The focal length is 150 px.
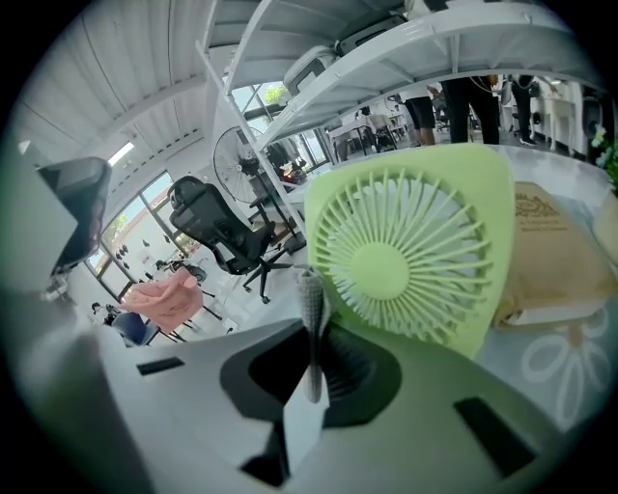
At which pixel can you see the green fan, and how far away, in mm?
[410, 256], 68 mm

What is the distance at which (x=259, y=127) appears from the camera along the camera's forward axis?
134.21 inches

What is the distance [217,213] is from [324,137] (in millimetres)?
1017

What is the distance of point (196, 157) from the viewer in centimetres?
250.8

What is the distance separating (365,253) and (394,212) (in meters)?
0.030

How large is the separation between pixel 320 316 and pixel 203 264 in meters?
3.392

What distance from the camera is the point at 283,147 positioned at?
3.621m

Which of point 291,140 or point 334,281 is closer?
point 334,281

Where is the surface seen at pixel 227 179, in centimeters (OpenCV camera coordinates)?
(-205.4, -154.6, 293.3)

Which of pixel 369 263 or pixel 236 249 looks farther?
pixel 236 249

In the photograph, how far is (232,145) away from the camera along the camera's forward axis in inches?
115.94

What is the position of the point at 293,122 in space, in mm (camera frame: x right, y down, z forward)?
(-112, -633, 605)

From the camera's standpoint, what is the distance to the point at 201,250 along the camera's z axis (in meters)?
2.798

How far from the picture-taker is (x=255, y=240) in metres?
1.064

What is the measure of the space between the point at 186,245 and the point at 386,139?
493.0 centimetres

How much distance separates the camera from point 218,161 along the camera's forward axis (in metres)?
2.789

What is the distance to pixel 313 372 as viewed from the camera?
0.090 metres

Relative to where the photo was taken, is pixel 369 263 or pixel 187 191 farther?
pixel 187 191
